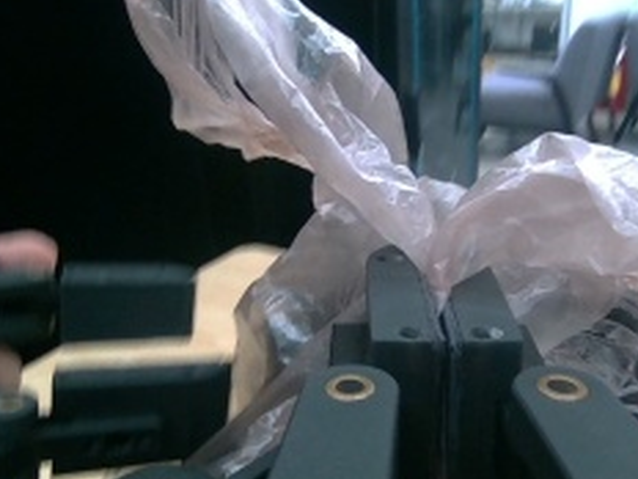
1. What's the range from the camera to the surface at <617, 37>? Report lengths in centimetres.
325.6 cm
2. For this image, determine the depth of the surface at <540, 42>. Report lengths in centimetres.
406.2 cm
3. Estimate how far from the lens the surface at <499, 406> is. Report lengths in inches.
3.0 in
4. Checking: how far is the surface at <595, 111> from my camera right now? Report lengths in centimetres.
354.2 cm
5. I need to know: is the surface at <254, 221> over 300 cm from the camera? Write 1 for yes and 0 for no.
0
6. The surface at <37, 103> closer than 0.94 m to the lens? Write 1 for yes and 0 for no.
0
